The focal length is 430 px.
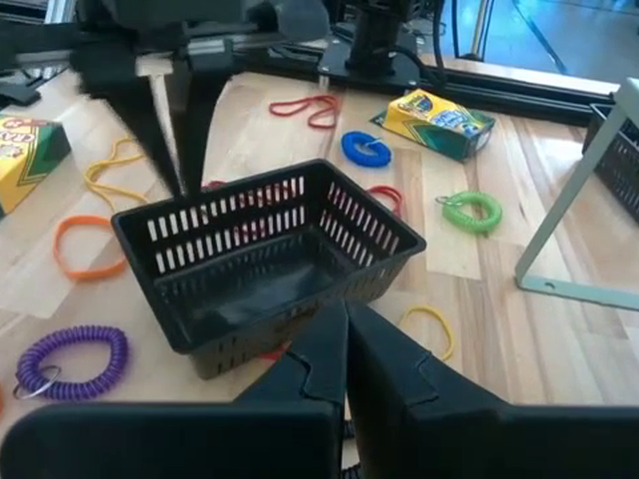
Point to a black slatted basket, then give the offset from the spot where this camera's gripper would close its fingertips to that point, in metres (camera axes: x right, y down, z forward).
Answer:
(266, 266), offset (-0.046, 0.000, 0.199)

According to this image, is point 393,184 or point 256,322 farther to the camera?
point 393,184

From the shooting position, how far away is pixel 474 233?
362 mm

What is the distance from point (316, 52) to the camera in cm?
58.4

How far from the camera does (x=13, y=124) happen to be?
356mm

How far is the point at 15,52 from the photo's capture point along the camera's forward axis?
6.80 inches

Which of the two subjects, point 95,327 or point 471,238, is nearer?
point 95,327

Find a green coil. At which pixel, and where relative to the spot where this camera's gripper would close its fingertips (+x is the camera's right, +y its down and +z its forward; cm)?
(470, 210), offset (12.6, -4.5, 27.7)

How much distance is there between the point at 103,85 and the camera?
19.4 cm

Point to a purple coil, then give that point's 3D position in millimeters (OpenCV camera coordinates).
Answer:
[73,362], at (-138, 69, 236)

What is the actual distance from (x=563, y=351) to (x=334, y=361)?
26.7 centimetres

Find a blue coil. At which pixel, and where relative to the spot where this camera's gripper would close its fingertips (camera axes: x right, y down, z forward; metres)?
[368,147], offset (0.041, -0.113, 0.330)

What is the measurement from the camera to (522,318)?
0.299m

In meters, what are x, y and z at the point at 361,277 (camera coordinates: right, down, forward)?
(0.024, 0.022, 0.247)

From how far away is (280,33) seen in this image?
8.91 inches

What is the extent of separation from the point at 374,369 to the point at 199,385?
18.9cm

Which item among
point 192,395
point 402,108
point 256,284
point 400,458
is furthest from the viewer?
point 402,108

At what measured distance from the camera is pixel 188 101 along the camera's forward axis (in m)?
0.224

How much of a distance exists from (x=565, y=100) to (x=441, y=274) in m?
0.400

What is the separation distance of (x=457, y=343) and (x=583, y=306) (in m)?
0.111

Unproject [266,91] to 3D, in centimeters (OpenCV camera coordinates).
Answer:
(-6.4, -18.0, 52.0)
